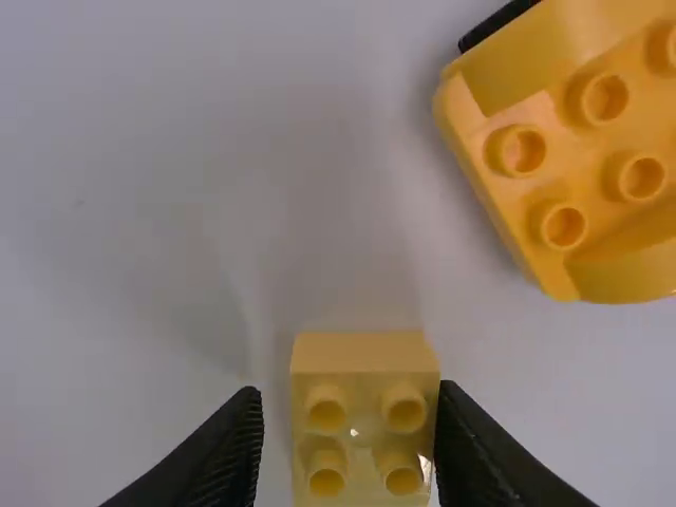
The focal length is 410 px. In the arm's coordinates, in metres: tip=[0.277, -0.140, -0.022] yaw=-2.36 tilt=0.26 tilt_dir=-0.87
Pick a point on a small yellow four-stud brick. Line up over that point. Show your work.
Small yellow four-stud brick: pixel (364, 413)
Where the gripper would land: (349, 407)
Gap right in the picture ≈ 0.004 m
Gap up in the picture ≈ 0.004 m
Picture right, in the arm's axes = (cos(yaw), sin(yaw)) = (cos(-2.36), sin(-2.36)) = (-0.710, -0.704)
Picture up, in the arm's axes = (-sin(yaw), cos(yaw)) = (0.704, -0.710)
Move = gap right × picture right + gap up × picture up = 0.004 × (-0.710, -0.704) + 0.004 × (0.704, -0.710) = (0.000, -0.006) m
Goal = tip + move = (0.277, -0.140) + (0.000, -0.006) = (0.277, -0.146) m
Length of the move = √(0.000² + (-0.006)²) = 0.006 m
Lined up before the move (within 0.02 m)? 0.006 < 0.02, so yes
